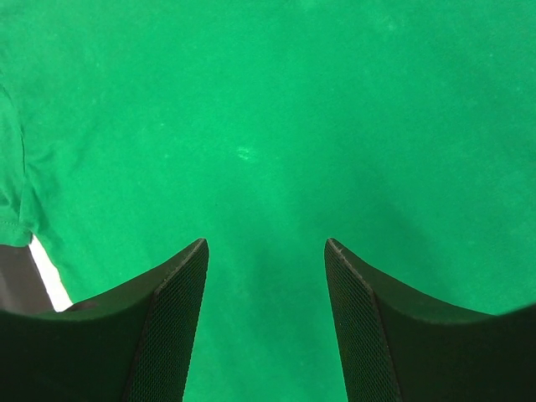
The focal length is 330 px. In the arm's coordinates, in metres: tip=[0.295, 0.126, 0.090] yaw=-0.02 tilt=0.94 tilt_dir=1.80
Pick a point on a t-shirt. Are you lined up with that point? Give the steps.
T-shirt: pixel (265, 129)
Spot straight below the gripper: (303, 236)
Error right in the image: about -0.026 m
Error up in the image: about 0.073 m
Image right, in the arm's axes = (cos(yaw), sin(yaw)) = (cos(-0.02), sin(-0.02)) = (1.000, -0.020)
Image up, in the arm's axes = (-sin(yaw), cos(yaw)) = (0.020, 1.000)
Move = error right * image right + error up * image up = -0.026 * (1.000, -0.020) + 0.073 * (0.020, 1.000) = (-0.025, 0.074) m
New position = tip + move = (0.295, 0.126) + (-0.025, 0.074) = (0.270, 0.200) m
Distance to move = sqrt((-0.025)^2 + 0.074^2) = 0.078 m
Lined up (within 0.02 m)? 0.078 >= 0.02, so no
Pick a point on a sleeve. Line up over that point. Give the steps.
Sleeve: pixel (15, 234)
Spot straight below the gripper: (303, 236)
Error right in the image: about -0.269 m
Error up in the image: about -0.005 m
Image right, in the arm's axes = (cos(yaw), sin(yaw)) = (cos(-0.02), sin(-0.02)) = (1.000, -0.020)
Image up, in the arm's axes = (-sin(yaw), cos(yaw)) = (0.020, 1.000)
Move = error right * image right + error up * image up = -0.269 * (1.000, -0.020) + (-0.005) * (0.020, 1.000) = (-0.269, 0.000) m
New position = tip + move = (0.295, 0.126) + (-0.269, 0.000) = (0.026, 0.126) m
Distance to move = sqrt((-0.269)^2 + 0.000^2) = 0.269 m
Already lined up (within 0.02 m)? 0.269 >= 0.02, so no
